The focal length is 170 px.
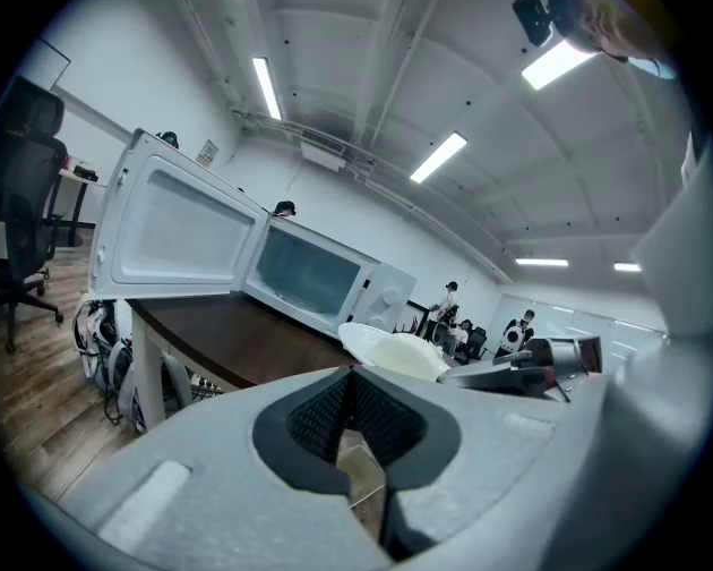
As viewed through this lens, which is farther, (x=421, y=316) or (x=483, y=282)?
(x=483, y=282)

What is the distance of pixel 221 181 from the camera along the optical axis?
24.3 centimetres

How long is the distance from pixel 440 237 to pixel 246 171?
485.2 centimetres

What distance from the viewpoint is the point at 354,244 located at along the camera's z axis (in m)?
3.58

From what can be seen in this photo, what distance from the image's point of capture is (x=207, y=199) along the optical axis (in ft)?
0.80

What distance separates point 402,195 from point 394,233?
2.808 ft

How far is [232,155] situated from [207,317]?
16.005 feet

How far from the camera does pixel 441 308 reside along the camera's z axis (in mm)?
2961

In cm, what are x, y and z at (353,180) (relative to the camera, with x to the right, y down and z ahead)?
(-5.9, -234.1, 345.8)

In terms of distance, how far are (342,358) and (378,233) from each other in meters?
3.52

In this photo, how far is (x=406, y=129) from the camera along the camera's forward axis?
7.631ft

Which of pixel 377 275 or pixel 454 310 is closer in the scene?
pixel 377 275

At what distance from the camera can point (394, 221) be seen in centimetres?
364.1

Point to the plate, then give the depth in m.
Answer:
(391,351), 0.204 m

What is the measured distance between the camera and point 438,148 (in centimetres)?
172.7

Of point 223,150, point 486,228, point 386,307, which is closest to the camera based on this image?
point 386,307

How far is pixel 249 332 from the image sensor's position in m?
0.31

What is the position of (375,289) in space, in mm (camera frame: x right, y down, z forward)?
(46, 10, 418)
